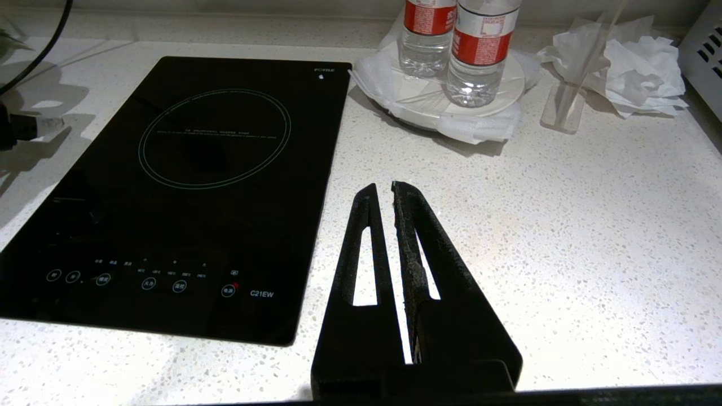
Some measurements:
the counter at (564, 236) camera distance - 35.8 cm.
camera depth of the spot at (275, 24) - 57.2 cm.
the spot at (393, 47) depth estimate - 51.4 cm.
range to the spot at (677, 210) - 37.5 cm.
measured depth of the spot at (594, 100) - 48.8 cm.
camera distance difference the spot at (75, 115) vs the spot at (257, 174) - 8.1 cm.
